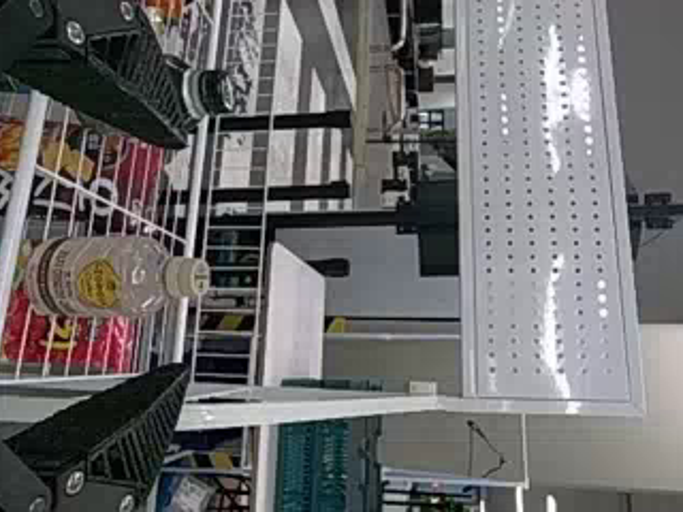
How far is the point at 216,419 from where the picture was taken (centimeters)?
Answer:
approximately 28.1 centimeters
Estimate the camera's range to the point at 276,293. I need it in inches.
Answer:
approximately 50.1 inches
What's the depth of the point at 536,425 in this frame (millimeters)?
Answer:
approximately 1926 millimeters
